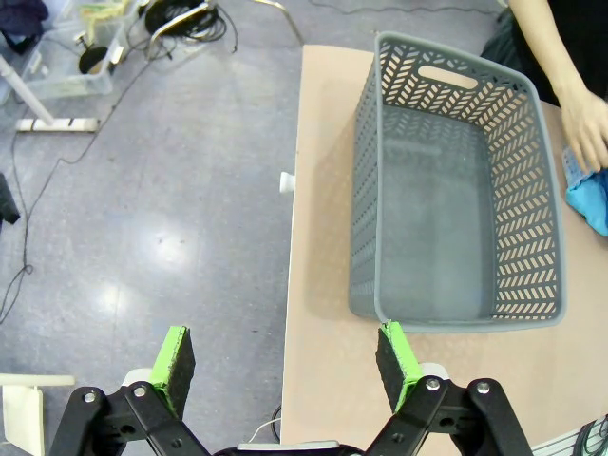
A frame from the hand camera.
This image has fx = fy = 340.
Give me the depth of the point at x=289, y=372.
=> approximately 358 millimetres
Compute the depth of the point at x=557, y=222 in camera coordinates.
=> approximately 306 millimetres
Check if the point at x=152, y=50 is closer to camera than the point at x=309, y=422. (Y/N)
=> N
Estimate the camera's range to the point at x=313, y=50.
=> approximately 457 millimetres
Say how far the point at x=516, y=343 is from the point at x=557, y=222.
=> approximately 190 millimetres
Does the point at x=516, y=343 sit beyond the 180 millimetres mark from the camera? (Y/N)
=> Y
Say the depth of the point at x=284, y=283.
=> approximately 1234 millimetres
